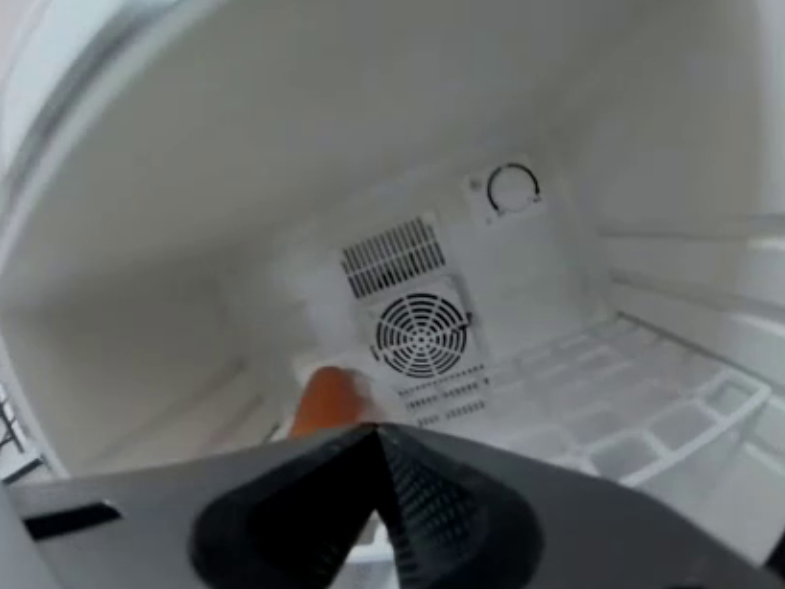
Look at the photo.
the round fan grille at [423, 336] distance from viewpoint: 24 cm
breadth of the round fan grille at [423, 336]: 8 cm
